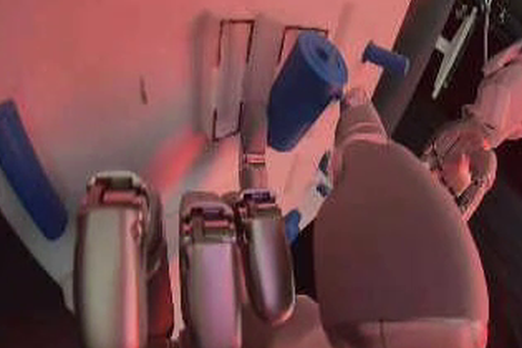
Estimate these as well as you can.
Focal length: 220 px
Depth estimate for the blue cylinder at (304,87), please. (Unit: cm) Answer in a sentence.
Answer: In this image, the depth of the blue cylinder at (304,87) is roughly 11.2 centimetres.
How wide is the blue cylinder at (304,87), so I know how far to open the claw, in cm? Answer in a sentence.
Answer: Side to side, the width of the blue cylinder at (304,87) is about 3.2 centimetres.
